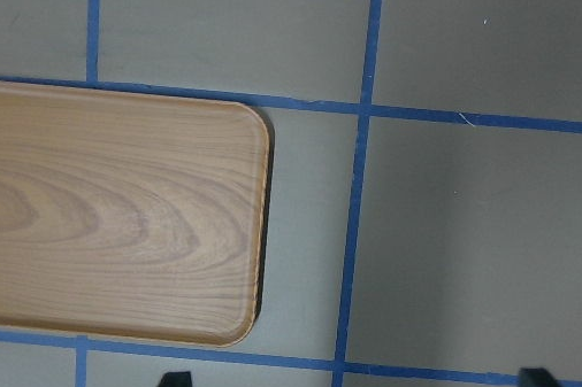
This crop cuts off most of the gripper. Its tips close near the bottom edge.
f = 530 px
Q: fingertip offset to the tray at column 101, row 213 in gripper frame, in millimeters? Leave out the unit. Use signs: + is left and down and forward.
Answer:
205, -2, 326
